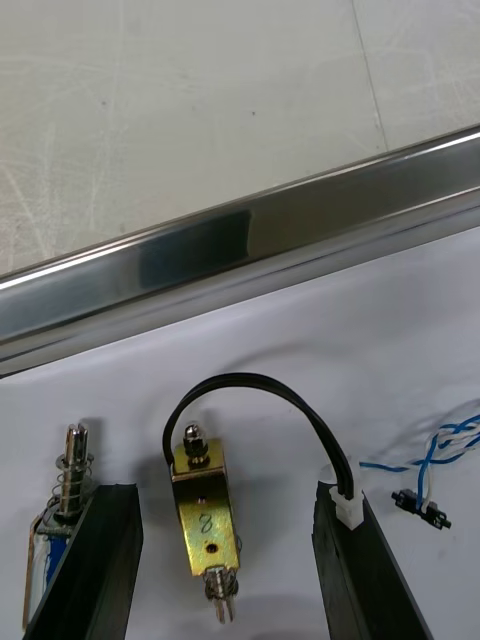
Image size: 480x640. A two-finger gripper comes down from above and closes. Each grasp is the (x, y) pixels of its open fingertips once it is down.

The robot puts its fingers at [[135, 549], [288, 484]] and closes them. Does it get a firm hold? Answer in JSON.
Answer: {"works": true}

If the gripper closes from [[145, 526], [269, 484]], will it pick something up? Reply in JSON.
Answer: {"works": true}

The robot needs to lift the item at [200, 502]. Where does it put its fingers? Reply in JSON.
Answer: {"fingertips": [[148, 544], [274, 507]]}

